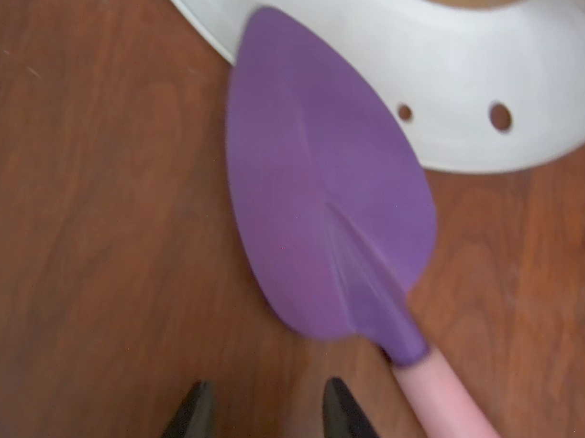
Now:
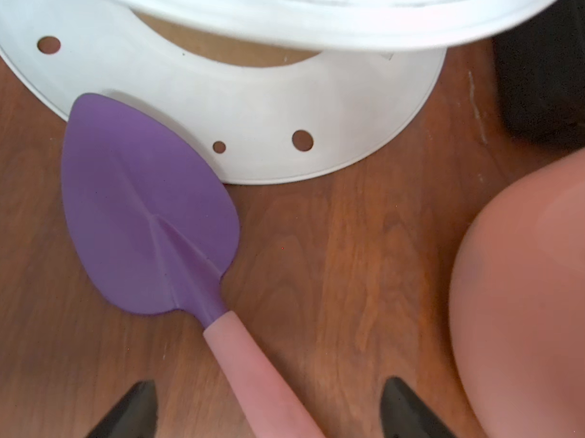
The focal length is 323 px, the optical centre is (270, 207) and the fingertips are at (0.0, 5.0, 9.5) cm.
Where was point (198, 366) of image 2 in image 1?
[374, 409]
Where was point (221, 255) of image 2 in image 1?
[412, 264]
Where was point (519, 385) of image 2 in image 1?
out of view
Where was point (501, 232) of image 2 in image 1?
out of view
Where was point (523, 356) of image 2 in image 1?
out of view
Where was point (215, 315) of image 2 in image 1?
[417, 351]
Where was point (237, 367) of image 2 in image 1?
[461, 431]
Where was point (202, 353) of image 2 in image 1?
[379, 393]
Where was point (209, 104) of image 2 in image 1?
[393, 51]
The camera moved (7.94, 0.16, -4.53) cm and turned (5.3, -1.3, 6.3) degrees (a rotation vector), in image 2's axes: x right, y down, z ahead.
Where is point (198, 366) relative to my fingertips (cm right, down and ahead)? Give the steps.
In image 1: (374, 409)
Lens distortion: small
With the camera's turn undone = (374, 409) rotated by (-5.3, 1.3, -6.3) degrees = (414, 441)
Disparity in x = 414 − 198 = 216 px
Pixels from centre = 414 − 270 = 144 px
Depth = (focal length × move right − pixels from centre × move ahead) ÷ disparity = (323 × 7.94 − 144 × (-4.53)) ÷ 216 = (2564.62 − (-652.32)) ÷ 216 = 3216.94 ÷ 216 = 14.9 cm
Right of the camera ≈ -3.3 cm
Down from the camera ≈ 6.8 cm
From the fingertips = (right, down, depth) − fingertips = (-3.3, 6.8, 14.9) − (0.0, 5.0, 9.5) = (-3.3, 1.8, 5.4) cm
Would closing now pinch that exact spot? no
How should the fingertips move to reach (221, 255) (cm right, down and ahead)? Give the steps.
In image 1: (412, 264)
Lens distortion: small
With the camera's turn undone = (412, 264) rotated by (-5.3, 1.3, -6.3) degrees = (431, 279)
Disparity in x = 431 − 221 = 210 px
Pixels from centre = 431 − 270 = 161 px
Depth = (focal length × move right − pixels from centre × move ahead) ÷ disparity = (323 × 7.94 − 161 × (-4.53)) ÷ 210 = (2564.62 − (-729.33)) ÷ 210 = 3293.95 ÷ 210 = 15.7 cm
Right of the camera = (x − centre x) × depth ÷ focal length = (221 − 270) × 15.7 ÷ 323 = -2.4 cm
Down from the camera = (y − centre y) × depth ÷ focal length = (255 − 207) × 15.7 ÷ 323 = 2.3 cm
From the fingertips = (right, down, depth) − fingertips = (-2.4, 2.3, 15.7) − (0.0, 5.0, 9.5) = (-2.4, -2.7, 6.2) cm
Would closing now pinch that exact spot? no
